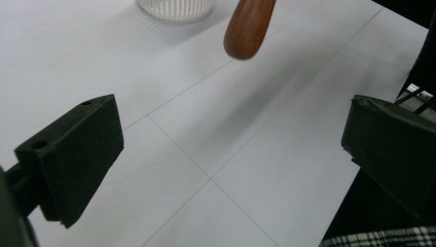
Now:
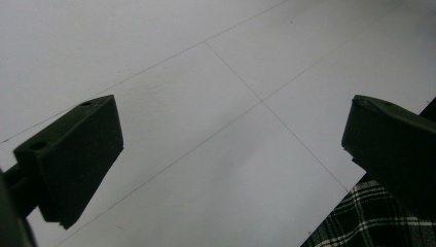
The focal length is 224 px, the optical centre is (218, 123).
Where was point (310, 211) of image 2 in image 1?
out of view
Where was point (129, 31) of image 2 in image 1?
[62, 110]
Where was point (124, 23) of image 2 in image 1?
[57, 100]
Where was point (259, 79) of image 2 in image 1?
[207, 151]
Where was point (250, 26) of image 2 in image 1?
[195, 92]
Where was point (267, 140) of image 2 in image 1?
[219, 222]
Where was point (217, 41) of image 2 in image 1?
[162, 113]
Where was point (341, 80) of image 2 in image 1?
[287, 142]
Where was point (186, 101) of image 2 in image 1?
[129, 188]
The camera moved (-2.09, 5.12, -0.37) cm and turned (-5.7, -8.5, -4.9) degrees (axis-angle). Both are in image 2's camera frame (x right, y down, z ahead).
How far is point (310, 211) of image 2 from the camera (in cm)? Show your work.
In image 1: out of view, so can't triangulate
Estimated depth ≈ 17.8 cm
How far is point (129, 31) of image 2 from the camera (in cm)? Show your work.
In image 1: (62, 110)
Lens distortion: small
Corrected for the turn = (62, 110) rotated by (5.7, 8.5, 4.9) degrees = (108, 78)
Parallax in y = 78 - 31 = 47 px
Pixels from centre = 78 - 123 = -45 px
Depth = (focal length × move down - pixels from centre × move ahead) / parallax = (224 × 5.12 - (-45) × (-0.37)) / 47 = (1146.88 - 16.65) / 47 = 1130.23 / 47 = 24.0 cm
